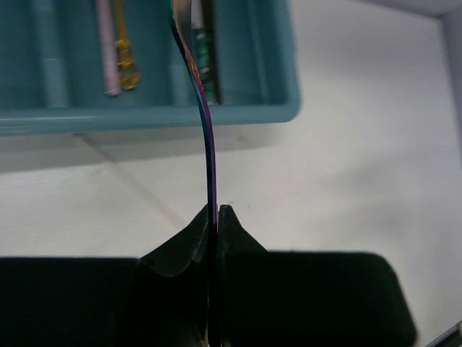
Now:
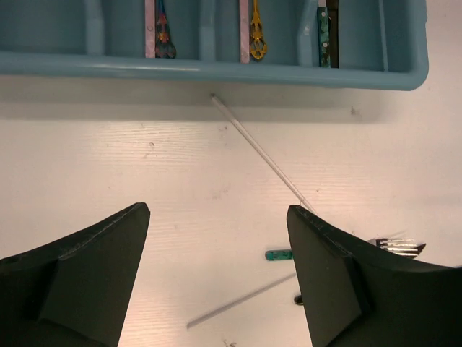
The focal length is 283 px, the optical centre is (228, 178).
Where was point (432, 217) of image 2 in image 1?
[319, 230]
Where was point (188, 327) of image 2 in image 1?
out of view
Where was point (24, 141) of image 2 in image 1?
out of view
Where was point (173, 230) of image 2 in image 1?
hidden
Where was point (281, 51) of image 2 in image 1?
[157, 79]
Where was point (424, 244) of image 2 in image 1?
hidden
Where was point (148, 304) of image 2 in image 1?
out of view
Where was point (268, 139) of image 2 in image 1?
[151, 178]
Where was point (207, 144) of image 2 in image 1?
[76, 194]
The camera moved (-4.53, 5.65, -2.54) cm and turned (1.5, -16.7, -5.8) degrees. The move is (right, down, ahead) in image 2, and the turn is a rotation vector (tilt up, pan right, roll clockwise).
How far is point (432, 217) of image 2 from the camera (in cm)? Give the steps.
Same point in image 1: (319, 230)
Lens distortion: small
With the camera's turn undone = (319, 230) rotated by (-1.5, 16.7, 5.8) degrees = (416, 261)
Parallax in y = 261 - 217 = 44 px
Pixels from centre = 261 - 178 = 83 px
Depth = (focal length · move down - pixels from centre · move ahead) / parallax = (283 · 5.65 - 83 · (-2.54)) / 44 = (1598.95 - (-210.82)) / 44 = 1809.77 / 44 = 41.1 cm
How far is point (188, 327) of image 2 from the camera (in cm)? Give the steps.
Same point in image 1: out of view, so can't triangulate
Depth by eye ≈ 34.2 cm
